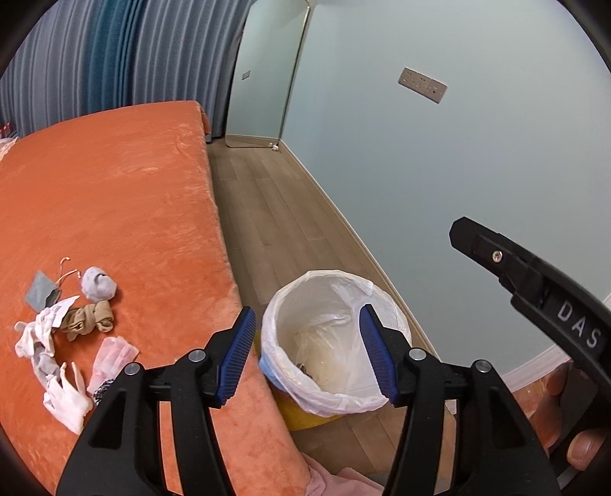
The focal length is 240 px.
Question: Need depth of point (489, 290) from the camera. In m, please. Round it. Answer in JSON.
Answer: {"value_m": 0.67}

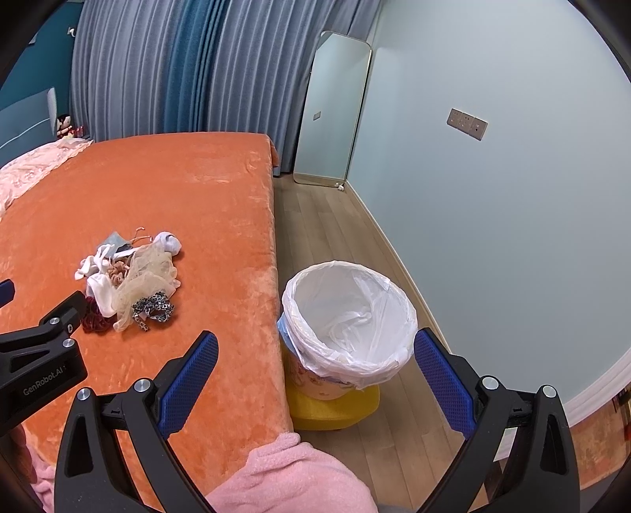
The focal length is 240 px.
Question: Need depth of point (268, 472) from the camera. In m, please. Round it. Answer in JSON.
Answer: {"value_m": 0.22}

